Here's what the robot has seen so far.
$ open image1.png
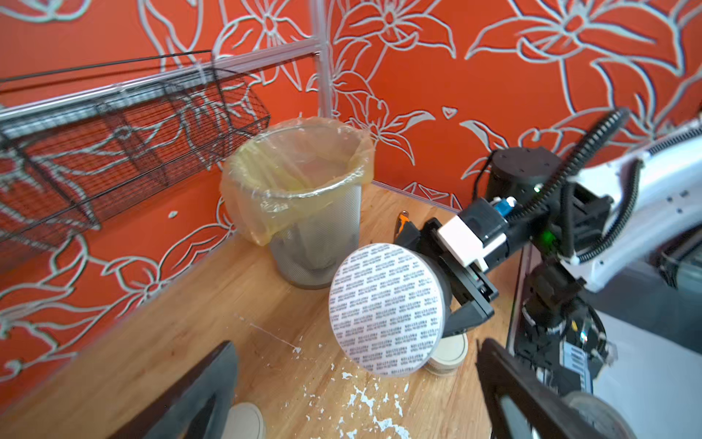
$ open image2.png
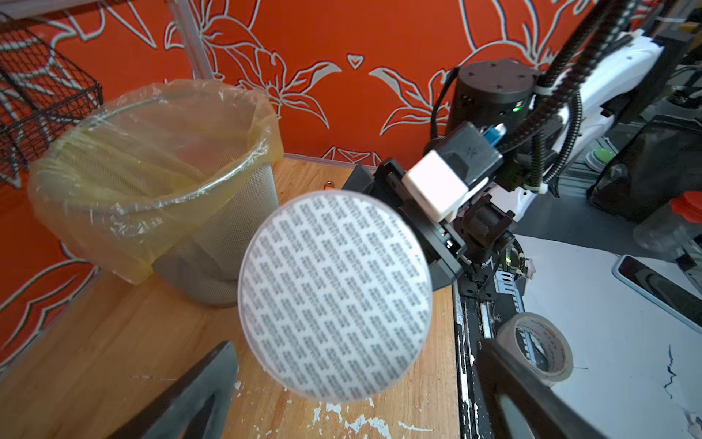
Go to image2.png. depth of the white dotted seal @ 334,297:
116 mm
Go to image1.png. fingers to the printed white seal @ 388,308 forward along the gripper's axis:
66 mm
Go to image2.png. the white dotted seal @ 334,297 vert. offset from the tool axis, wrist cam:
3 mm up
